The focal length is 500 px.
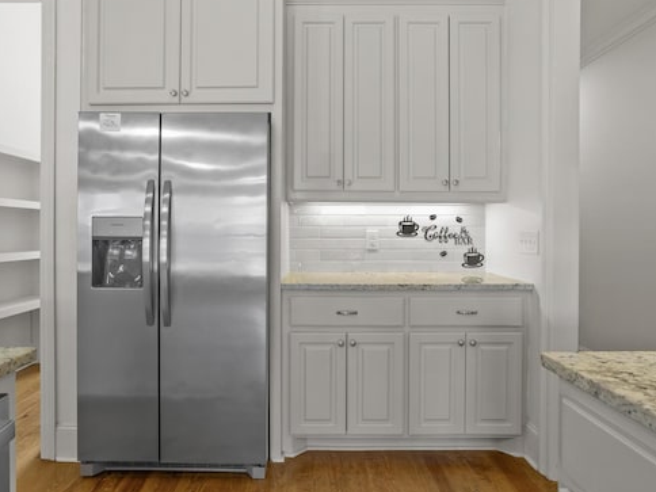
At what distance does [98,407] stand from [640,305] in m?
3.87

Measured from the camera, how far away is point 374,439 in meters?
2.75

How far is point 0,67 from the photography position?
405 centimetres

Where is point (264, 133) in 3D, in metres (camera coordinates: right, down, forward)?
(-0.31, -0.55, 2.42)

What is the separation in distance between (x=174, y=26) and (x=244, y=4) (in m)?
0.38

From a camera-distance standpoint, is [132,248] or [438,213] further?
[438,213]

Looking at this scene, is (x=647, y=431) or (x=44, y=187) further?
(x=44, y=187)

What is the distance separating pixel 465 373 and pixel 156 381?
158 centimetres

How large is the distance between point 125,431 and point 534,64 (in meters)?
2.79

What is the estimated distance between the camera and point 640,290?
3.97 meters

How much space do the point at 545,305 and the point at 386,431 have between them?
1.03 meters

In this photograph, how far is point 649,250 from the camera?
388 centimetres

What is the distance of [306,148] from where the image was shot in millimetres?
2960

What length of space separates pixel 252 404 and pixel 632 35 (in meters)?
3.94

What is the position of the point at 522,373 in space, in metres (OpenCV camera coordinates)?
(1.02, 0.67, 2.70)

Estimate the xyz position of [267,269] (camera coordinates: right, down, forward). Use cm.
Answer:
(-31, 12, 251)

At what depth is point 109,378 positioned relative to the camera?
2380mm

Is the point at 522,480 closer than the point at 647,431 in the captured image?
No

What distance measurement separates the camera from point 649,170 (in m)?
3.87

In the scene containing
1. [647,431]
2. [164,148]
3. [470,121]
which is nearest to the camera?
[647,431]

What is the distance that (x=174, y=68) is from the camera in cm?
255

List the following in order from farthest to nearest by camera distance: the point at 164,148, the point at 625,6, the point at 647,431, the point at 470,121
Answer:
1. the point at 625,6
2. the point at 470,121
3. the point at 164,148
4. the point at 647,431

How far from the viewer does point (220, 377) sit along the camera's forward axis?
241 centimetres
